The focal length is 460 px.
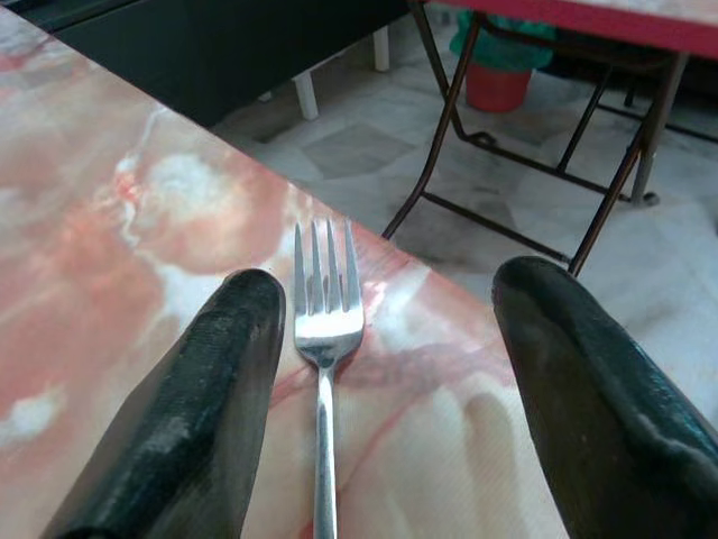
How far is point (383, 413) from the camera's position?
0.13 meters

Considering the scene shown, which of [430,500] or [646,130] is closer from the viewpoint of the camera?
[430,500]

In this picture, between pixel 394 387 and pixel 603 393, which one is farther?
pixel 394 387

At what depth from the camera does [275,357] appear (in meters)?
0.10

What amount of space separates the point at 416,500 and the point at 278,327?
5.8 centimetres

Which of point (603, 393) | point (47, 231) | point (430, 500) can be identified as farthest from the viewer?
point (47, 231)

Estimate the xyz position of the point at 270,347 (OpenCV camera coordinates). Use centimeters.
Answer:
(-1.8, 1.5, 9.0)

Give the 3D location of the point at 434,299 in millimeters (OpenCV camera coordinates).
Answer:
(26, 10, 157)

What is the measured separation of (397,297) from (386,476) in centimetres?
6.0

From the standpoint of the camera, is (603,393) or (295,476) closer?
(603,393)

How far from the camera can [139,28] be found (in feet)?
2.87

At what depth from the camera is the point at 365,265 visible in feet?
0.56

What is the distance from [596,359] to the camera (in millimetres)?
65

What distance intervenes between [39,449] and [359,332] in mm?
104

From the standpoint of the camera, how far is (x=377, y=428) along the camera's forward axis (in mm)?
129

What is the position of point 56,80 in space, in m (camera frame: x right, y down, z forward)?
(-0.210, -0.132, 0.312)

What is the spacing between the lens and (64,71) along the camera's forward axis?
32.0cm

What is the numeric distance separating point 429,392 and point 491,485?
0.03m

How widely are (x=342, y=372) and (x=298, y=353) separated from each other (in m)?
0.02

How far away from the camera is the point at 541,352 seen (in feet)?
0.26

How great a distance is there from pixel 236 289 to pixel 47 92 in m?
0.31

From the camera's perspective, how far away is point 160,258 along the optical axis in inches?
7.34

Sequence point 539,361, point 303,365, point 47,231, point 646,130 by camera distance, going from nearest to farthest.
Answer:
1. point 539,361
2. point 303,365
3. point 47,231
4. point 646,130
